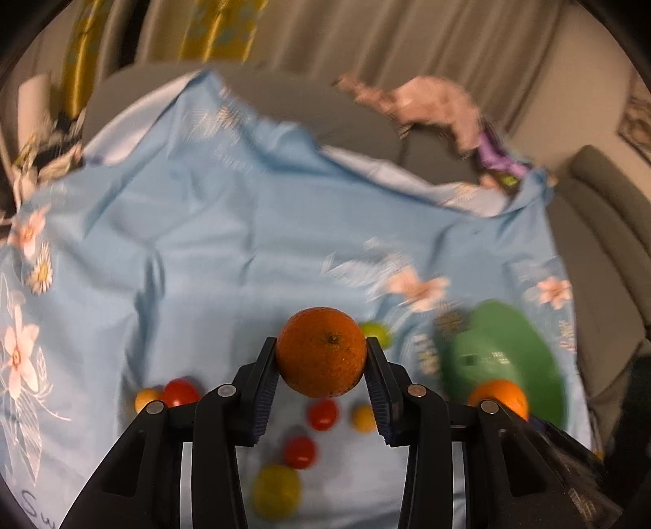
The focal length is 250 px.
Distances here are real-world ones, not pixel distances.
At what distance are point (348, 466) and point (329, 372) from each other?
0.141m

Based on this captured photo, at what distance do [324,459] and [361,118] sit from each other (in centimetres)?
59.6

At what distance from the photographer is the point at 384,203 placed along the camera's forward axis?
505 mm

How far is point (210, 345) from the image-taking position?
0.205 meters

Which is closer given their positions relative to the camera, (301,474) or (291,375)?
(291,375)

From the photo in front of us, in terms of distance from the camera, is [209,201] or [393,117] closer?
[209,201]

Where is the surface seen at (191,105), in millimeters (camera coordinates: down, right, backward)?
(-322, -246, -333)

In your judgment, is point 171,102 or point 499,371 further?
point 171,102

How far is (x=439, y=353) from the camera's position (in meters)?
0.233

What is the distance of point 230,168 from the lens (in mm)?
408

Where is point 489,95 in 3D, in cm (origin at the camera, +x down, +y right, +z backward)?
(-94.5, 84.6, -81.2)

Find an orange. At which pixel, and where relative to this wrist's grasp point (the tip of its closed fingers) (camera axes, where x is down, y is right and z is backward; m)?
[322,351], offset (-0.006, 0.000, 0.035)

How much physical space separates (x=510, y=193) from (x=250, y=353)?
30.11 inches

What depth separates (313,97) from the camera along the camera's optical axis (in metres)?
0.430

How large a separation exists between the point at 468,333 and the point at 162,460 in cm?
24.9

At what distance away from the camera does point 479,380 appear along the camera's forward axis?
0.174m

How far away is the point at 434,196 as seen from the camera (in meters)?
0.528

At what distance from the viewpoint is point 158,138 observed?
13.25 inches
